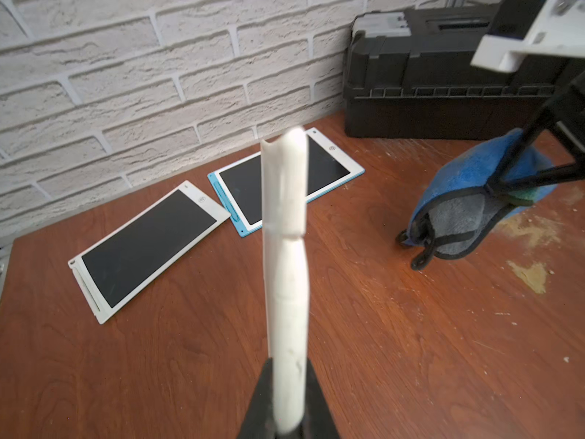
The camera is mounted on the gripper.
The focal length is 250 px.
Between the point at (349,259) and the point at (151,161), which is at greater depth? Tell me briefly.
The point at (151,161) is the more distant one.
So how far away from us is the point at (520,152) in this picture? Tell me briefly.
It's about 235 millimetres away.
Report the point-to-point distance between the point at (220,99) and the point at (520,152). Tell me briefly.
Close to 510 millimetres.
